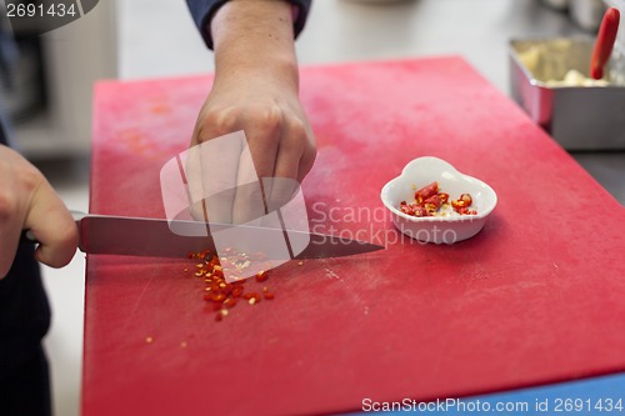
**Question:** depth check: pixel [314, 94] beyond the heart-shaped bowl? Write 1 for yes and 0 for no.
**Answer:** 1

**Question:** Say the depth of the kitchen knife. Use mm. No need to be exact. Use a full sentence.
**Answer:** Measured from the camera, the kitchen knife is 848 millimeters away.

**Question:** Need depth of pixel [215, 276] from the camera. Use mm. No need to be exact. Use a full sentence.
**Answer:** Along the camera's viewing axis, pixel [215, 276] is 828 millimeters out.

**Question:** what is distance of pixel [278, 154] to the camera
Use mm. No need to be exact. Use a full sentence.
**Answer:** From the lens, pixel [278, 154] is about 878 millimeters away.

